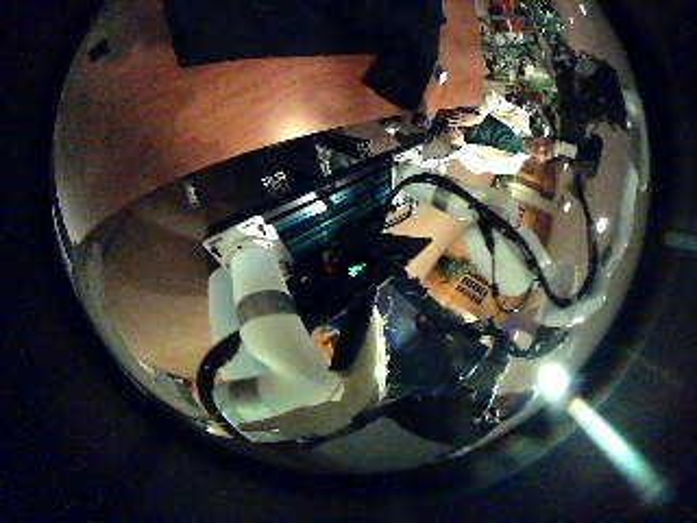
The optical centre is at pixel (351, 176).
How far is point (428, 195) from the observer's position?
39.3cm

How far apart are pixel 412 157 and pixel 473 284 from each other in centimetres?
492.8

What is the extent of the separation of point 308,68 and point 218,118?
0.446ft

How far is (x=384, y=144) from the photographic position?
4.489 ft

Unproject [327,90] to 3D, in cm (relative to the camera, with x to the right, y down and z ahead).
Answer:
(-3.5, -12.9, 22.9)

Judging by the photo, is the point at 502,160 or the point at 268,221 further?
the point at 502,160

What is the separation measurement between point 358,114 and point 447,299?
5122 mm

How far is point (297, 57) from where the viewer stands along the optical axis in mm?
188

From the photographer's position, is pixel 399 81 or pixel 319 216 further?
pixel 319 216

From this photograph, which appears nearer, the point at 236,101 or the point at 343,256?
the point at 236,101

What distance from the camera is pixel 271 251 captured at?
0.957ft

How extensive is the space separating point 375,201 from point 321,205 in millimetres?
166

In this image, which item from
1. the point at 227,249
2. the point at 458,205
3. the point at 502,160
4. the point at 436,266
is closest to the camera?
the point at 227,249

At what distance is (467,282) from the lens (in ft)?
10.697

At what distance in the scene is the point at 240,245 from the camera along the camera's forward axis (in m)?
0.258

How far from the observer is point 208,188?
2.319 ft

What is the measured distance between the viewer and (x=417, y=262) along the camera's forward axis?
113.33 inches

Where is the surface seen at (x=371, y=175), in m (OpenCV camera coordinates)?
(0.051, -0.003, 0.412)

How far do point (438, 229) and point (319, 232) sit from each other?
10.591ft

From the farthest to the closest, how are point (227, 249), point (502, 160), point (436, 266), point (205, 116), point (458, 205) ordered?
point (436, 266), point (502, 160), point (458, 205), point (227, 249), point (205, 116)

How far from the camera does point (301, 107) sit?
217 mm

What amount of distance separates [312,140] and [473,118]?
90.4 cm

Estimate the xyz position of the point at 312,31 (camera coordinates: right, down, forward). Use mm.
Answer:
(-53, -201, 177)
